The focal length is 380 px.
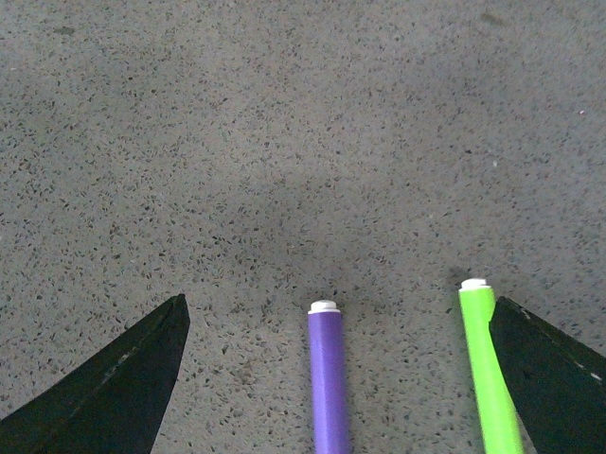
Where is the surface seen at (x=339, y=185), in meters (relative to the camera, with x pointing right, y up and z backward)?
(0.020, 0.026, -0.211)

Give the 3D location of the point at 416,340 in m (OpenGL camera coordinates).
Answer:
(0.055, -0.053, -0.183)

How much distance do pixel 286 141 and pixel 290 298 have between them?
0.301ft

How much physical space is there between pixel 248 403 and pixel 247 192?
0.107m

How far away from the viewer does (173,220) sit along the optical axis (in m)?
0.203

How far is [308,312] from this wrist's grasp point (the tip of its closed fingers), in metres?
0.087

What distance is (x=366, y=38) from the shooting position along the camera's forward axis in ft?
0.822

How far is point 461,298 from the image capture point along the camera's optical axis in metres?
0.183

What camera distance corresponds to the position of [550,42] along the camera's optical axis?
0.824 ft

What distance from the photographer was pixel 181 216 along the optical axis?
0.204 meters

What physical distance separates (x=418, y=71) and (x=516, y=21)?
86mm

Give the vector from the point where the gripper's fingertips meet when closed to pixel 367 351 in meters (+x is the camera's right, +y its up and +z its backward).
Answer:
(0.022, -0.036, -0.079)

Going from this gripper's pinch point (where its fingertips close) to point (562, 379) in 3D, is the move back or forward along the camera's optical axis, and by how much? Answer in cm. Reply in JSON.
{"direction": "back", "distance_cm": 2.6}

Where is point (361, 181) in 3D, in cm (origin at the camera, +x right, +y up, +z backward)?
(3.3, 2.9, -21.2)

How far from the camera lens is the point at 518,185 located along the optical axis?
0.697 feet

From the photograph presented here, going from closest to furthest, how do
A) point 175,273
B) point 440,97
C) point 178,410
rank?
point 178,410
point 175,273
point 440,97

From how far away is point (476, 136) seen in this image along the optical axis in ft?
0.734

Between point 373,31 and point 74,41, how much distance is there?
0.653ft

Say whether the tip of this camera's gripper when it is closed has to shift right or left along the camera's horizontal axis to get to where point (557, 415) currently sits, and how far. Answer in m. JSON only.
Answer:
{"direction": "right", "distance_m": 0.044}

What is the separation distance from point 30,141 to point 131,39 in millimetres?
92

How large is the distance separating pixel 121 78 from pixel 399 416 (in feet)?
0.819

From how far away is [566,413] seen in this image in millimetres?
76

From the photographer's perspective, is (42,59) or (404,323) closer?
(404,323)

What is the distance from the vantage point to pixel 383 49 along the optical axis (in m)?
0.247

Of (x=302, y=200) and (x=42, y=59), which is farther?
(x=42, y=59)

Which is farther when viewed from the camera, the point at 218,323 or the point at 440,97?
the point at 440,97

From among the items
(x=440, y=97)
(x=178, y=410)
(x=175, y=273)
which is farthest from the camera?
(x=440, y=97)
